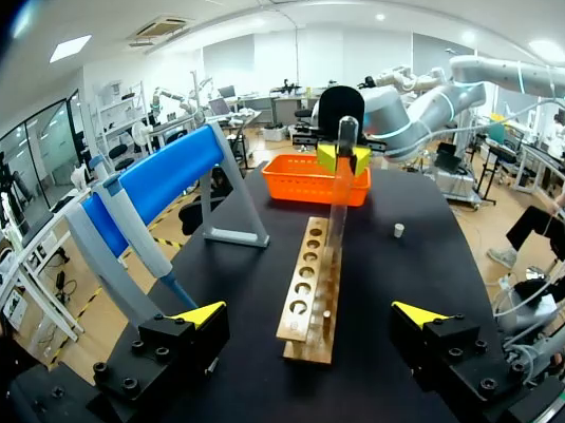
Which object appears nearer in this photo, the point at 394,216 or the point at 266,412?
the point at 266,412

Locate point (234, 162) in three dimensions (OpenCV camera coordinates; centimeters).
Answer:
(-8.9, -9.0, 40.3)

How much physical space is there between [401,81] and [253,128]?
4.024 meters

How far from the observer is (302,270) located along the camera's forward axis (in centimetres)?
31.7

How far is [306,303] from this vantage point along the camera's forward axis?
26.5 cm

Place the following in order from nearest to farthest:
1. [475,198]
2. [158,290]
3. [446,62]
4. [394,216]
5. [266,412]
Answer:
1. [266,412]
2. [158,290]
3. [394,216]
4. [475,198]
5. [446,62]

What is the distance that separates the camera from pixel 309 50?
13.695 ft

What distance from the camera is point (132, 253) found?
1.674m

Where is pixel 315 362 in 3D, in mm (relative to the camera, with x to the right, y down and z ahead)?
(40, 209, 257)

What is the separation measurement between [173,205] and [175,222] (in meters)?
0.380

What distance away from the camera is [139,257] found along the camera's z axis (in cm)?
20.2

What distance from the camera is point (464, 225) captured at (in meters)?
1.572

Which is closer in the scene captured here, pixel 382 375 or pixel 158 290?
pixel 382 375

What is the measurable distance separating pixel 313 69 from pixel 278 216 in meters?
5.125

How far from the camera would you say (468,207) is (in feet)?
5.853

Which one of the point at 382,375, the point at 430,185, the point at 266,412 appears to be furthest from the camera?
the point at 430,185

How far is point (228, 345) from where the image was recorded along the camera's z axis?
301 mm

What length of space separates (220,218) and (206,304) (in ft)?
0.890

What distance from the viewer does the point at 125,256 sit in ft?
5.412

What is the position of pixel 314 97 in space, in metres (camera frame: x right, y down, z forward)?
(0.546, -2.169, 3.832)

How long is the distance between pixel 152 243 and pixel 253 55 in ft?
19.622

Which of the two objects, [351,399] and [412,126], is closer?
[351,399]

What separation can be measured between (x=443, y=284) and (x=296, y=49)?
5.576m
